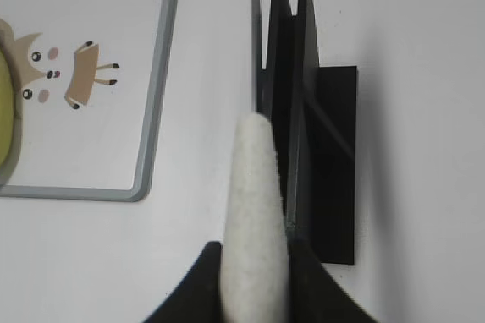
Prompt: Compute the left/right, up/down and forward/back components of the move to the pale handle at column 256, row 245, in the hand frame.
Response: In the tool frame, the pale handle at column 256, row 245 is offset from the fingertips by 0.1 cm to the left, 2.0 cm up and 1.7 cm back.

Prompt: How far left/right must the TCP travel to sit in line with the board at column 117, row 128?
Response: Centering the tool tip on the board at column 117, row 128 calls for a sideways translation of 11.5 cm to the left.

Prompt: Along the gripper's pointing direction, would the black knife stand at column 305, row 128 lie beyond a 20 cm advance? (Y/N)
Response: N.

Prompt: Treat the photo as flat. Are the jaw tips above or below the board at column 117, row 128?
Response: The jaw tips appear below the board at column 117, row 128 in the photo.

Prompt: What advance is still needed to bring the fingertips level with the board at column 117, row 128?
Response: The remaining forward travel before the fingers are even with the board at column 117, row 128 is 25.0 cm.

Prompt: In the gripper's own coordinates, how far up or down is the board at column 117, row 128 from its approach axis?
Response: For the arm to point straight at the board at column 117, row 128, its up/down shift in the end effector's frame is 2.8 cm down.

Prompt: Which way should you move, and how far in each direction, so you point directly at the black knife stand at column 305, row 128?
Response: For a straight-on approach to the black knife stand at column 305, row 128, shift the end effector 2.9 cm to the right and 0.9 cm up.

